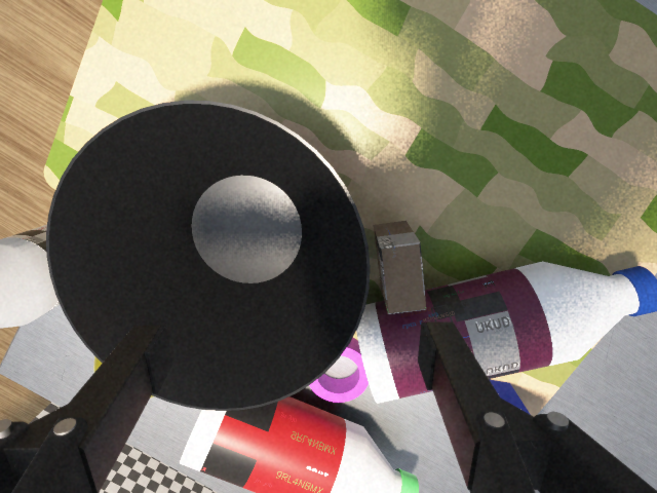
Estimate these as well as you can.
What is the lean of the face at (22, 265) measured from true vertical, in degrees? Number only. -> 22
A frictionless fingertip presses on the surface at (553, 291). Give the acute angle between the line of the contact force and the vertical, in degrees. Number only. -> 49
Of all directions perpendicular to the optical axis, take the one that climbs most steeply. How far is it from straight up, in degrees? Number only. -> 74
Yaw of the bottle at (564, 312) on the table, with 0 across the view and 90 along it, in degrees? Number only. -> 16
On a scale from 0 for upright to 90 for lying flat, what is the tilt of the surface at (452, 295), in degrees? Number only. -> 14
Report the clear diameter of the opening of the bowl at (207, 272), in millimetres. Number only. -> 163
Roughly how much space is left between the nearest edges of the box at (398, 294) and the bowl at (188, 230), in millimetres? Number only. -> 20
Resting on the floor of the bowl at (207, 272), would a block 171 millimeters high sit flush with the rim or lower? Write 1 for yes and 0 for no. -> 0
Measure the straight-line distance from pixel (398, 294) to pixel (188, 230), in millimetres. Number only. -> 155
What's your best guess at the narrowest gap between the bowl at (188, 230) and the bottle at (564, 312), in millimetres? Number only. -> 27
